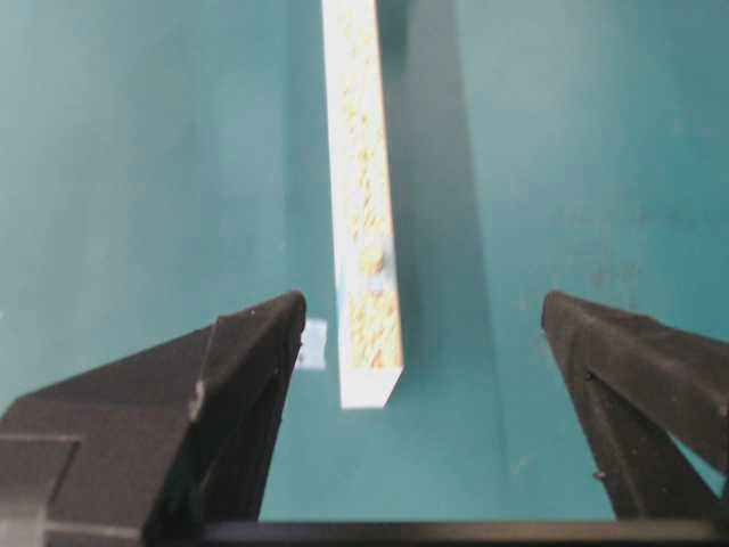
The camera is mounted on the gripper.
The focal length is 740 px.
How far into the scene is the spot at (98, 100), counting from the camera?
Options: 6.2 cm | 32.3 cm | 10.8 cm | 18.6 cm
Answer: 32.3 cm
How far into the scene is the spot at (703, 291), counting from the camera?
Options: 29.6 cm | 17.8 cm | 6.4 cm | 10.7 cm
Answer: 29.6 cm
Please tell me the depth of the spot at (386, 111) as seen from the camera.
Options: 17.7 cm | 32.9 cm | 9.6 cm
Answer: 32.9 cm
